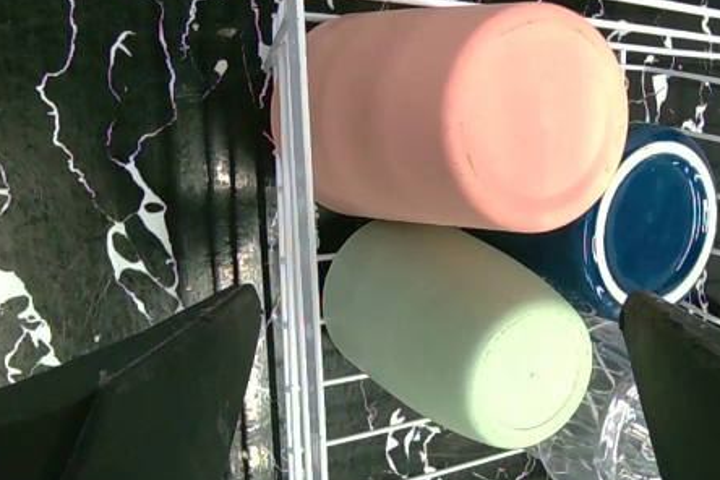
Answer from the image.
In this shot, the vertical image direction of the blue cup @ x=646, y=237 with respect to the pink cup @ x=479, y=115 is down.
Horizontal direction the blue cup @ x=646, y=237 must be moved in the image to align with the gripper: left.
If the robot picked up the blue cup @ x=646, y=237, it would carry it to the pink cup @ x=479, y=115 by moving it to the left in the frame.
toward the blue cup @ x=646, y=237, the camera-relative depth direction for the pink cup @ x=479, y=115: farther
